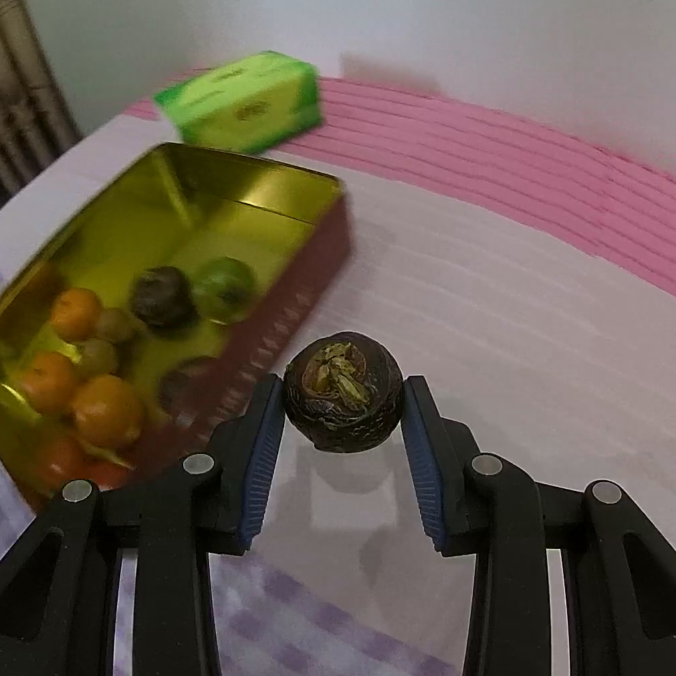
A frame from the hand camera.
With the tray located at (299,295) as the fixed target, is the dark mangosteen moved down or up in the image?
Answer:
up
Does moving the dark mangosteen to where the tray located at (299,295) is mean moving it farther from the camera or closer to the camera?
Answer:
farther
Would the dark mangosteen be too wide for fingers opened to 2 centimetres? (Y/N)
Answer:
Y
